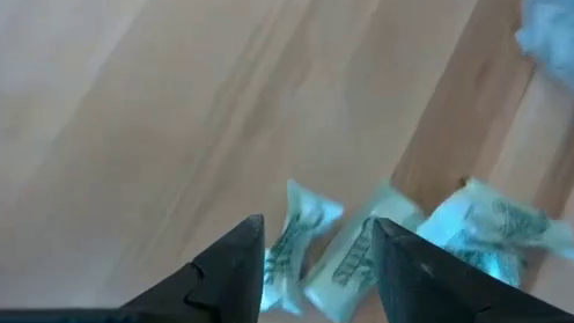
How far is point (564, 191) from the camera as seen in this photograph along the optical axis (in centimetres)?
18.4

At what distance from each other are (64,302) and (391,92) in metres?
0.165

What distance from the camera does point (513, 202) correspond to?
0.560 ft

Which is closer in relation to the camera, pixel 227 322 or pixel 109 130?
pixel 227 322

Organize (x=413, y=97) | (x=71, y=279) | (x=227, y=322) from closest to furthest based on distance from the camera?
(x=227, y=322)
(x=71, y=279)
(x=413, y=97)

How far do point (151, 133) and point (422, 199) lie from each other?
12.4 centimetres

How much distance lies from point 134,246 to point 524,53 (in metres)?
0.207

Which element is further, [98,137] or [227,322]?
[98,137]

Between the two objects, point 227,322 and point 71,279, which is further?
point 71,279

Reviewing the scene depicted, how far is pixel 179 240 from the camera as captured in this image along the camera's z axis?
0.153m

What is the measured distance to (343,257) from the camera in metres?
0.160

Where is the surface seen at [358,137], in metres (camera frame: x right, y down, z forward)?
(0.032, -0.011, 0.170)

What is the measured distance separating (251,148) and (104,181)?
0.061 m

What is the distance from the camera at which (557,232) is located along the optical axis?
17.5 cm

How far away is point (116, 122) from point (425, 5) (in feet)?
0.503

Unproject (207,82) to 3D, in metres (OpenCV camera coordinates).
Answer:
(-0.034, -0.034, 0.163)

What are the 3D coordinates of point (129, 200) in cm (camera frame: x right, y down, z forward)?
(-6.4, 1.6, 15.2)

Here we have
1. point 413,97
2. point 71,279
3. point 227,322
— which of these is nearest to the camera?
point 227,322

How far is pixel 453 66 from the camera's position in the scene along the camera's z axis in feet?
0.599

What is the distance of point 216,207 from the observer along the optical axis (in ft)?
0.515

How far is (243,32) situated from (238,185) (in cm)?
6.8

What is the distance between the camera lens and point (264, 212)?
6.29 inches

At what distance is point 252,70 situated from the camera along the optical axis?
0.547ft
